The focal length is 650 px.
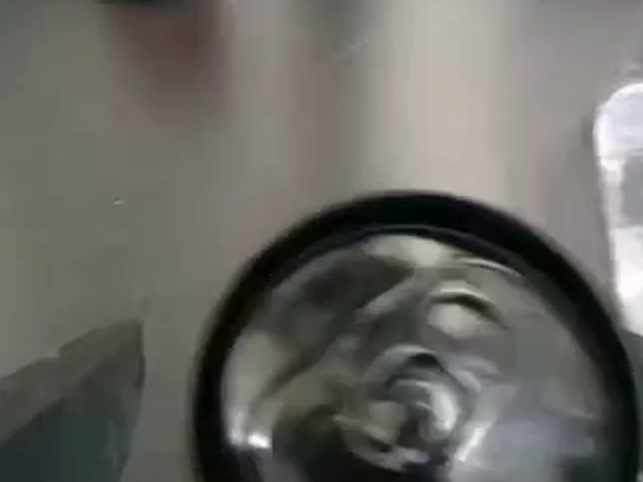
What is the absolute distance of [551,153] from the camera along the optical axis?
0.268 meters

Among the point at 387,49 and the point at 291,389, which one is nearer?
the point at 291,389

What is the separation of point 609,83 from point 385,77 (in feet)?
0.310

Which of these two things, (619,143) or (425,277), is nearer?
(425,277)

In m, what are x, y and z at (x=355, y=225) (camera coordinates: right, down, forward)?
(0.005, -0.002, 0.094)

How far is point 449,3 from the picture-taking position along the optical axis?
11.69 inches

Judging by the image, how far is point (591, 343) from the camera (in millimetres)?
88

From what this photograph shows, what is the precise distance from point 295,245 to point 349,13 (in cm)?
22.8

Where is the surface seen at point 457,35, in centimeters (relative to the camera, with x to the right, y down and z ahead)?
(6.0, -9.1, 29.0)

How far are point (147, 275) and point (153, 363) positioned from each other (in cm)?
3.5

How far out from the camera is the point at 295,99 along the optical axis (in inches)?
10.98

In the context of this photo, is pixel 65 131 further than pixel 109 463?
Yes

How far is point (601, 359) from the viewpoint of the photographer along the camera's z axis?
88mm

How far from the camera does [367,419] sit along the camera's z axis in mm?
88

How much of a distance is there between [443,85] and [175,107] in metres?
0.115

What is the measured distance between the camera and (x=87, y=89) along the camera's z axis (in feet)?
0.927

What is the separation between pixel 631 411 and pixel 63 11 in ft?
0.970

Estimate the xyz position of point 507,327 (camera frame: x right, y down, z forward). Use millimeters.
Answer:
(25, 12, 90)

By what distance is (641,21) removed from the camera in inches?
11.46

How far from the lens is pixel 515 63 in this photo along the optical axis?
28.4 centimetres
